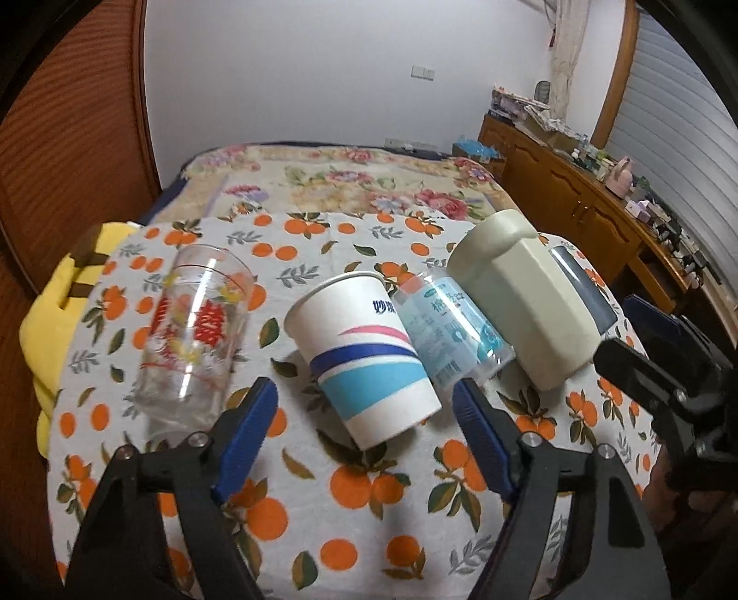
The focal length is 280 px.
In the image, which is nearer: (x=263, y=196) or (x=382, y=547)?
(x=382, y=547)

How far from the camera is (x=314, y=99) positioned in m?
1.502

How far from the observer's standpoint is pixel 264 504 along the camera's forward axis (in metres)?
0.125

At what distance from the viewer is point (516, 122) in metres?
1.456

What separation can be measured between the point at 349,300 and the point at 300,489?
0.112 metres

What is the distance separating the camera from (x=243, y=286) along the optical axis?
17.0cm

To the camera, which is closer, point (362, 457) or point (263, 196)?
point (362, 457)

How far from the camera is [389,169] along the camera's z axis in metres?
1.065

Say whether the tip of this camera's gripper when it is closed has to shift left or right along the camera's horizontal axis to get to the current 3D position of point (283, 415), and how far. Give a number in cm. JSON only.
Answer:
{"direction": "left", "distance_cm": 5.2}

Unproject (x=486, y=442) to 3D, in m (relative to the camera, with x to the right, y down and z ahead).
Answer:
(0.039, 0.045, 0.079)

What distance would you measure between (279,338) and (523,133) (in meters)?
2.030

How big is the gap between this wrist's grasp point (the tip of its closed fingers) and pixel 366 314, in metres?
0.034

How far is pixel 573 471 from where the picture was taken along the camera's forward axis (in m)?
0.056

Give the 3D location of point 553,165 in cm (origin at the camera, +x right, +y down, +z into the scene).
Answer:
(108.9, -82.4, 123.9)

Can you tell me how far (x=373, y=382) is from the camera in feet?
0.430

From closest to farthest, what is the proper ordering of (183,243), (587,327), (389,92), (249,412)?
(249,412) → (587,327) → (183,243) → (389,92)

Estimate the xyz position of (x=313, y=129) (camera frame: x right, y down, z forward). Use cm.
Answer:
(-37.2, -123.7, 168.5)

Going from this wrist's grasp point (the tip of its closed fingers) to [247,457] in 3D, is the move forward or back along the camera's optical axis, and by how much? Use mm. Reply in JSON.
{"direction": "back", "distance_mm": 52}

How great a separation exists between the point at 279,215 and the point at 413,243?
5.92 inches

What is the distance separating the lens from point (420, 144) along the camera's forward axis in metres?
1.915

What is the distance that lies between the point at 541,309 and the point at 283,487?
20.2 centimetres

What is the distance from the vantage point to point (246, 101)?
1385mm

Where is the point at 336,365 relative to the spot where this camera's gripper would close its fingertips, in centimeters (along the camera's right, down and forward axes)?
(-1.5, -0.5, 0.7)

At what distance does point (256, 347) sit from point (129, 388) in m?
0.108

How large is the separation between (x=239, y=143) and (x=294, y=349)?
6.686 feet

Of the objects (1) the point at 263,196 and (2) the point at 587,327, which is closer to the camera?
(2) the point at 587,327

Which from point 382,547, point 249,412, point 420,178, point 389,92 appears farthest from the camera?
point 389,92
